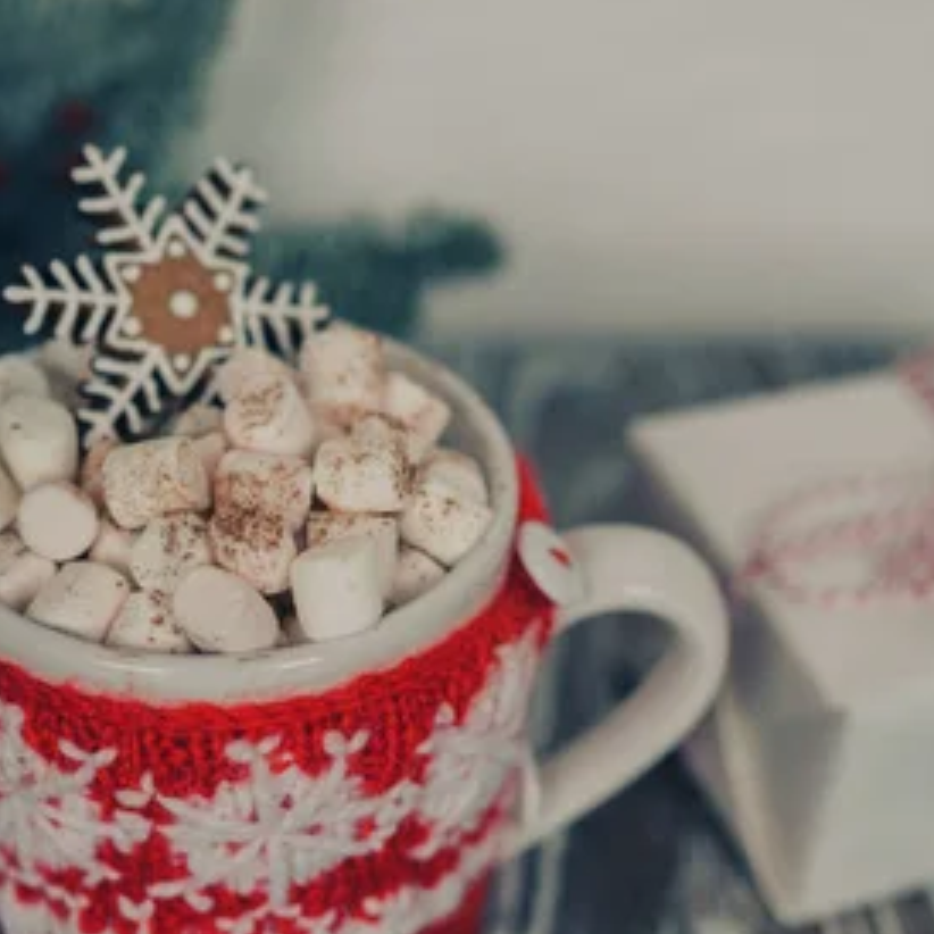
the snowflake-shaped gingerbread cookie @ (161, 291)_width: 4 centimetres.
